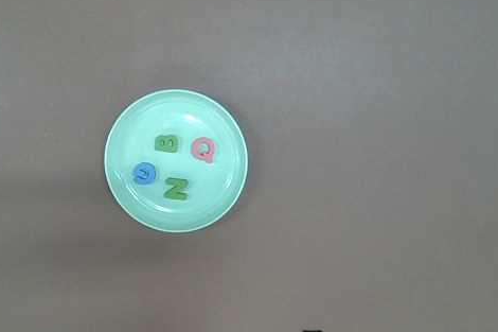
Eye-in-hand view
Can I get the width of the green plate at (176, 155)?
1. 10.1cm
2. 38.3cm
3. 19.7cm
3. 19.7cm

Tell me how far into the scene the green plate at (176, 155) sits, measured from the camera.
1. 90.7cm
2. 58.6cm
2. 58.6cm

